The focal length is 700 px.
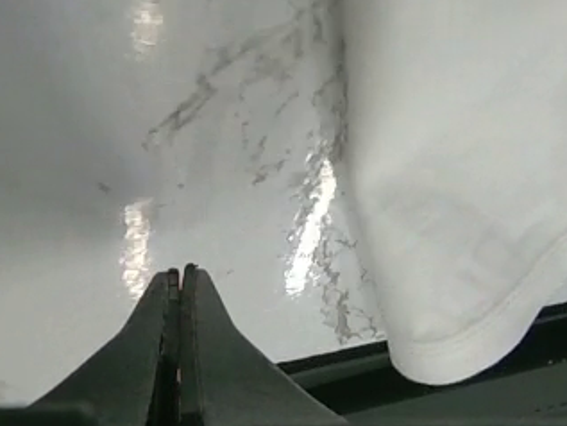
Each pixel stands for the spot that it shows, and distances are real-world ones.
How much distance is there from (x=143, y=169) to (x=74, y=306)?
43 millimetres

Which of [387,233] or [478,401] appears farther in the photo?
[478,401]

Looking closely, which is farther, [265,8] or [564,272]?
[564,272]

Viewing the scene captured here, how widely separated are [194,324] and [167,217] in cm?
5.3

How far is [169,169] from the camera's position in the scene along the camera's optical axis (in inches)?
5.80

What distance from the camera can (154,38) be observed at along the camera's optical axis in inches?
4.90

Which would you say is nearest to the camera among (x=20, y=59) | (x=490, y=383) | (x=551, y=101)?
(x=20, y=59)

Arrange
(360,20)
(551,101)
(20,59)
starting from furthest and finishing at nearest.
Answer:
(551,101) > (360,20) > (20,59)

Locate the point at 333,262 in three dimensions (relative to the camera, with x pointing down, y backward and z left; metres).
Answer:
(0.013, -0.193, -0.013)

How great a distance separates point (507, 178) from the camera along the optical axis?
7.66 inches

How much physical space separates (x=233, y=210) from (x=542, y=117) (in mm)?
82

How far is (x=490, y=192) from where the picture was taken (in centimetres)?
19.6

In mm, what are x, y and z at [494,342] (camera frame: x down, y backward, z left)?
(40, -227, -64)

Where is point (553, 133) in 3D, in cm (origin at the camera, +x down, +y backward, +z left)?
(-2.1, -19.0, -6.8)

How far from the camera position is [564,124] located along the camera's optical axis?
0.189m

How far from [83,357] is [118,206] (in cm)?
5.3

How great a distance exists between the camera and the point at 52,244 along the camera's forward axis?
0.488 ft

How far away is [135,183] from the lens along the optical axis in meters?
0.146

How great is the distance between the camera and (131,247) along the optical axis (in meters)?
0.159

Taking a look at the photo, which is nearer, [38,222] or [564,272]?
[38,222]

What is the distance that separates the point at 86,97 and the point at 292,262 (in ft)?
0.257

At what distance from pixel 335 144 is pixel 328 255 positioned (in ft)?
0.127

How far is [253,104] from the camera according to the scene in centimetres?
14.4
